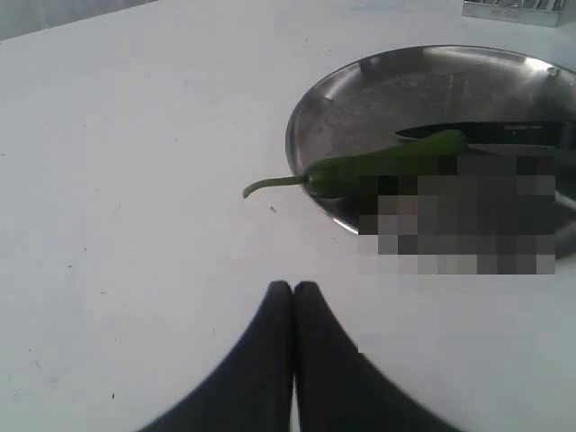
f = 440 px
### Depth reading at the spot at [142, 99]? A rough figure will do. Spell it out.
Forty-six centimetres.

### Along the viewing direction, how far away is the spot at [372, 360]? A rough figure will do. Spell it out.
Twenty-two centimetres.

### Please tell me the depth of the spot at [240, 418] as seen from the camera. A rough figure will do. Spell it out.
Six centimetres.

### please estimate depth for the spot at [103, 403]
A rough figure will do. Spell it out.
Twenty-two centimetres.

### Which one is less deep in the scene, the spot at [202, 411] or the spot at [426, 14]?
The spot at [202, 411].

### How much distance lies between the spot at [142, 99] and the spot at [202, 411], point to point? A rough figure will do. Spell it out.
Forty-four centimetres.

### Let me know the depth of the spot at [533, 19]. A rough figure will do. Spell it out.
Forty-seven centimetres.

